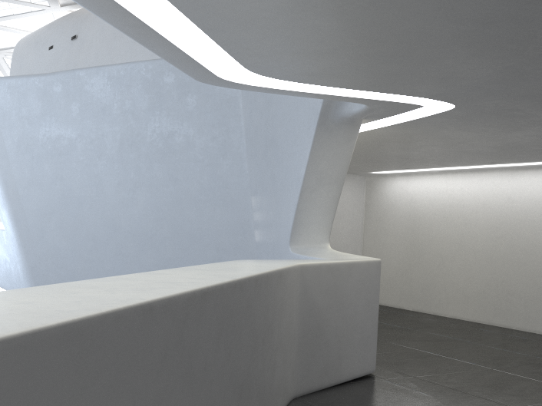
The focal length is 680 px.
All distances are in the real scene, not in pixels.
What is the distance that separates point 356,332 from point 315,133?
3228mm

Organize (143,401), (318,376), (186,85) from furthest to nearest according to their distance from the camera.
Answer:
(186,85)
(318,376)
(143,401)

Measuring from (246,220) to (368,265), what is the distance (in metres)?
4.84

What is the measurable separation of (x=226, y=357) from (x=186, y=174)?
33.1ft

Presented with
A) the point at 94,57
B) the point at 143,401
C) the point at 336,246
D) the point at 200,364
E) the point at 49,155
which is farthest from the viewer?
the point at 94,57

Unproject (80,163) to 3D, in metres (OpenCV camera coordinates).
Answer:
(-4.67, -0.97, 16.97)

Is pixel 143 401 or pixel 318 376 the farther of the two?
pixel 318 376

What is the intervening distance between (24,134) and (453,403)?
13747mm

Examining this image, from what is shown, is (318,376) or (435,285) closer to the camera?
(318,376)

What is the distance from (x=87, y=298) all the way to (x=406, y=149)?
36.5 feet

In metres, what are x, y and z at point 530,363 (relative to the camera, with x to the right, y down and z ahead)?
(4.47, 2.77, 11.49)

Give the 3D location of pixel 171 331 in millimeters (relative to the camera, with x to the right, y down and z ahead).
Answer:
(-592, 766, 4070)

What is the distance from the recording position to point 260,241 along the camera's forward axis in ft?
44.9

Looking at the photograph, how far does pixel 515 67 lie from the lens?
699 cm

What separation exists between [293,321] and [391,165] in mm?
9943

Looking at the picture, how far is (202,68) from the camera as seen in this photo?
721 centimetres

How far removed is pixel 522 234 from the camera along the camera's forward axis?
15.9 metres

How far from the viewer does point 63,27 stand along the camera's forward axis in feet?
105

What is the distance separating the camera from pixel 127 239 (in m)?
16.0

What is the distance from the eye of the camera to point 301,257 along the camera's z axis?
11.5m

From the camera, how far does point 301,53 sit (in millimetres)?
6520

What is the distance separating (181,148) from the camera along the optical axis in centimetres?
1523
